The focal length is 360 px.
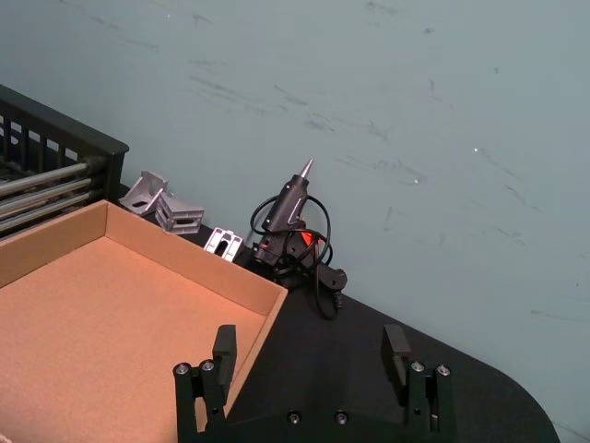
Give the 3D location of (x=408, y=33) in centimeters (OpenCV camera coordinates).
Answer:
(10.3, -18.0, 33.5)

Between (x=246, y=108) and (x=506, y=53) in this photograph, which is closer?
(x=506, y=53)

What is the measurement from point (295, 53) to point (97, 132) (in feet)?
0.71

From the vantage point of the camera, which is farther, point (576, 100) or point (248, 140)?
point (248, 140)

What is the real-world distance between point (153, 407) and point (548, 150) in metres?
0.39

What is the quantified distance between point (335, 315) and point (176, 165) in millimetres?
264

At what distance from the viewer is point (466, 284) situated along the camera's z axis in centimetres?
39.6

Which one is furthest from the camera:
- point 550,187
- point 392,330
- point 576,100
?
point 550,187

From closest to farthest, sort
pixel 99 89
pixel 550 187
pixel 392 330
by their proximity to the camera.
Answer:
pixel 392 330, pixel 550 187, pixel 99 89

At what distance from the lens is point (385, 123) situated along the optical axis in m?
0.37

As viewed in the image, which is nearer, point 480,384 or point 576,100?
point 576,100

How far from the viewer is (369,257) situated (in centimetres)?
41.8

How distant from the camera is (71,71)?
17.83 inches

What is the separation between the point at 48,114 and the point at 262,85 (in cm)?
21.7

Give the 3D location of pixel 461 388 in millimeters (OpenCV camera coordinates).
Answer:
(164, 161, 360)

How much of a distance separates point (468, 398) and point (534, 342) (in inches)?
4.38

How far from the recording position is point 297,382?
11.70 inches

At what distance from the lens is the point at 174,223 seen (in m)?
0.41

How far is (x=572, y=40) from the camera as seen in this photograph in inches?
11.91

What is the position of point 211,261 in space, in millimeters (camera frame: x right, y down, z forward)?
(-81, 33, 344)

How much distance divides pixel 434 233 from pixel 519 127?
0.417ft

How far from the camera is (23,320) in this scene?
257 mm

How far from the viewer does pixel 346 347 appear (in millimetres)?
353
